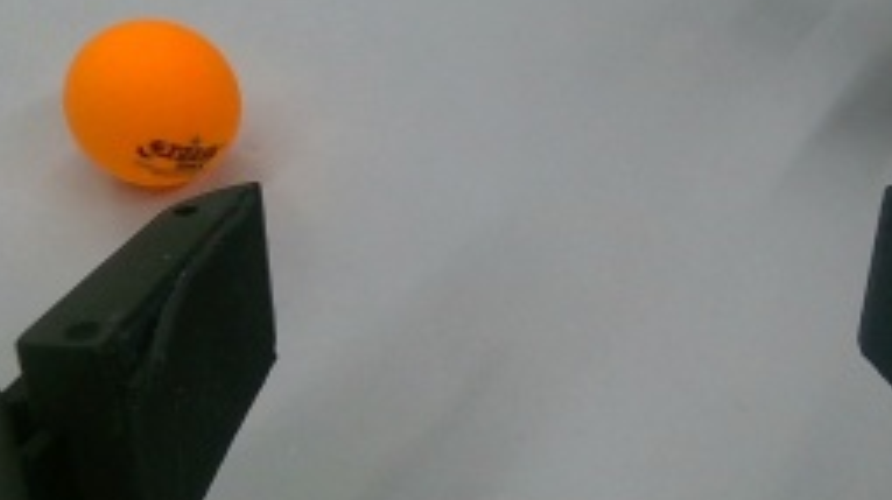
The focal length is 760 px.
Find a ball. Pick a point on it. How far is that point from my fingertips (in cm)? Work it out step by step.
Where the fingertips would meet: at (557, 230), depth ≈ 11.2 cm
Ball: at (152, 103), depth ≈ 17.1 cm
Ahead = object depth − fingertip depth = 17.1 − 11.2 = 5.9 cm
Right of the fingertips ≈ -8.6 cm
Down from the fingertips ≈ -2.8 cm
Straight-line distance = √(ahead² + right² + down²) = √(5.9² + (-8.6)² + (-2.8)²) = 10.8 cm
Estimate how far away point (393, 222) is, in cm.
20.6
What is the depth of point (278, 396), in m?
0.170
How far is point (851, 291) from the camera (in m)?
0.227
